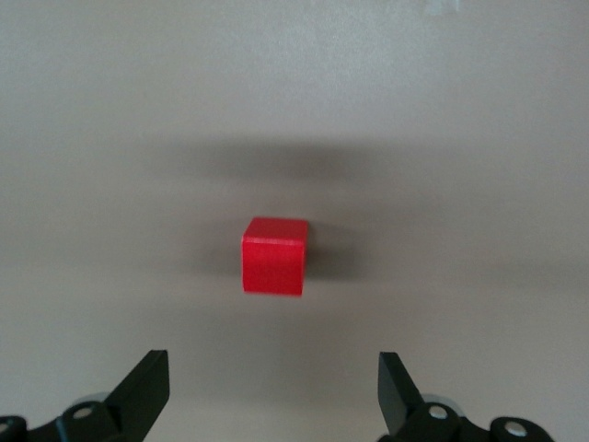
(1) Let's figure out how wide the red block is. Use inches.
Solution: 1.9 inches
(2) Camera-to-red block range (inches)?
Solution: 10.5 inches
